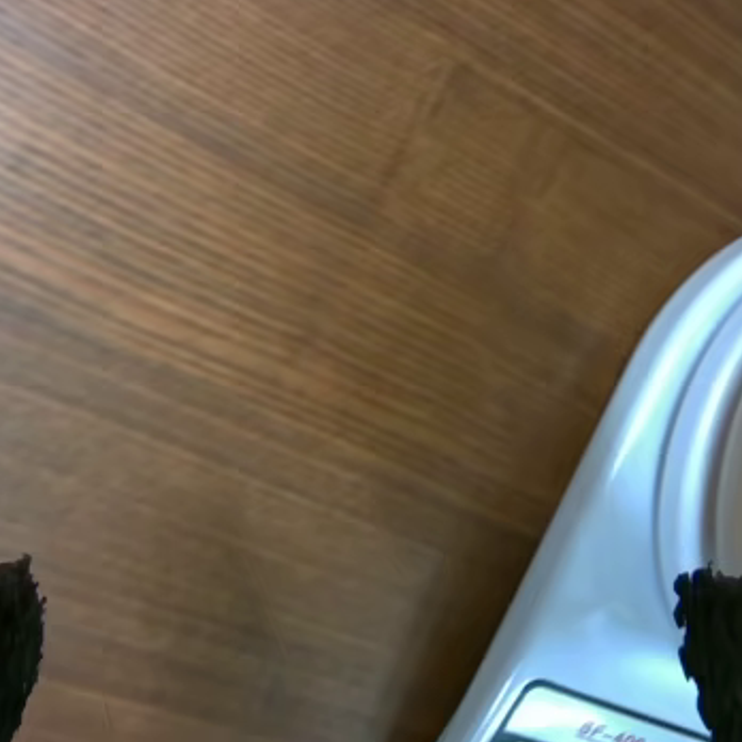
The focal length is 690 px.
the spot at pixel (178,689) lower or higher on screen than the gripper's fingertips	lower
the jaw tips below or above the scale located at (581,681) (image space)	above
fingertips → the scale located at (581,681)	113 millimeters
